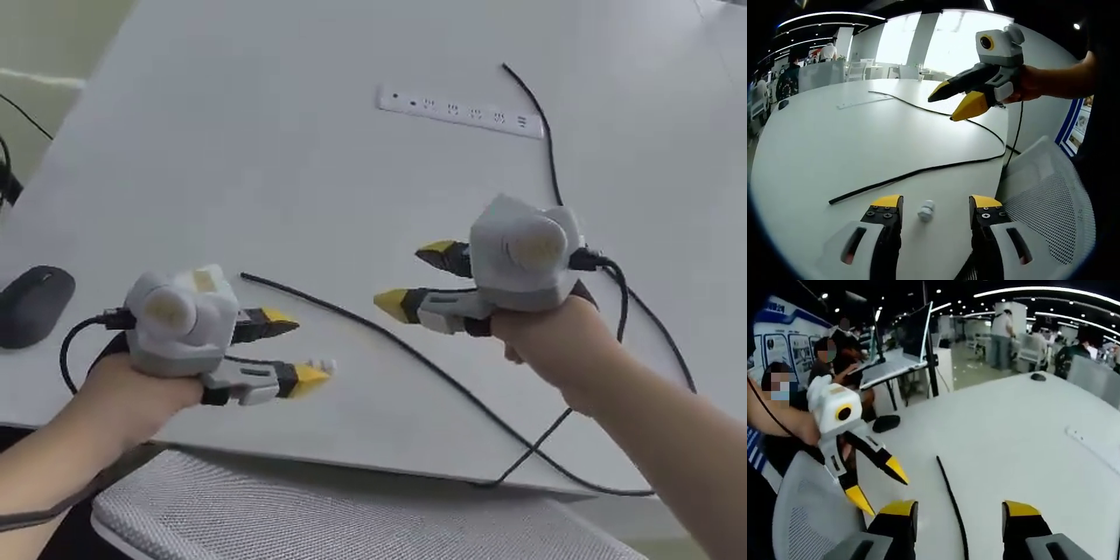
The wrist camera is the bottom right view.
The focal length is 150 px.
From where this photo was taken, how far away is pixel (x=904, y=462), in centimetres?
34.5cm
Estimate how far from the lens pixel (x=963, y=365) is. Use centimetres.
361.9cm
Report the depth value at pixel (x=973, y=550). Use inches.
6.3in
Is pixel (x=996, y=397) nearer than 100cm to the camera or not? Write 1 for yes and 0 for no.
1
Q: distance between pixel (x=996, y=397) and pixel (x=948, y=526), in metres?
0.496m
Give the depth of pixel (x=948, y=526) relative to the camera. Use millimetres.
204mm
